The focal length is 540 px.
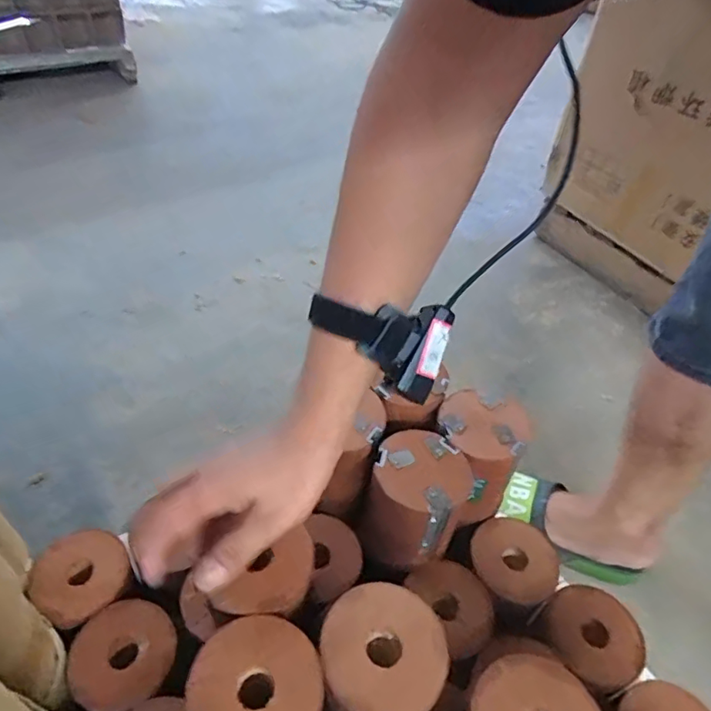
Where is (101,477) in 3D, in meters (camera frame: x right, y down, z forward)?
(-0.360, 0.172, 0.750)

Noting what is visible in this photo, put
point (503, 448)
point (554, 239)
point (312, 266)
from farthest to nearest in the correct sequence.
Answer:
point (554, 239) → point (312, 266) → point (503, 448)

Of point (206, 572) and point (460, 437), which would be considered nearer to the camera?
point (206, 572)

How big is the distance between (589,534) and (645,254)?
0.61 metres

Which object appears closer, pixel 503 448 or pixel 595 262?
pixel 503 448

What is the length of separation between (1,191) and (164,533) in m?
1.27

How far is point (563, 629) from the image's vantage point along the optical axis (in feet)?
1.54

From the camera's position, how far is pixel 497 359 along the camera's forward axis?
1.04 meters

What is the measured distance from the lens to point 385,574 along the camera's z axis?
1.579 ft

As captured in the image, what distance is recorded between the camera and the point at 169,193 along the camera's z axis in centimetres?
151.0

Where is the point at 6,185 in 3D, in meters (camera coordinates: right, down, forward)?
(-0.852, -0.415, 1.260)

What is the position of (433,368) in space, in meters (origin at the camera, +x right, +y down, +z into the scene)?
(0.054, 0.009, 0.383)

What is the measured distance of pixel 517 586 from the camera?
1.597 feet

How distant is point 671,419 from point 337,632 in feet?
1.37

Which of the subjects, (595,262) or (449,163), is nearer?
(449,163)

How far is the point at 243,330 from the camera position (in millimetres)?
1011

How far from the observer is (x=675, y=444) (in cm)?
57.7

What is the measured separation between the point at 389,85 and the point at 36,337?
0.86 metres

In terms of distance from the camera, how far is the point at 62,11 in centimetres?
148.0

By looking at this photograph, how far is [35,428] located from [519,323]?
910 millimetres

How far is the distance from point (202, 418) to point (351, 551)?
43.5 cm

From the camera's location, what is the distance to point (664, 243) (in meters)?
1.03

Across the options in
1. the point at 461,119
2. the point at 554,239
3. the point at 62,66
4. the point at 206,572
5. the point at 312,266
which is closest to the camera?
the point at 461,119
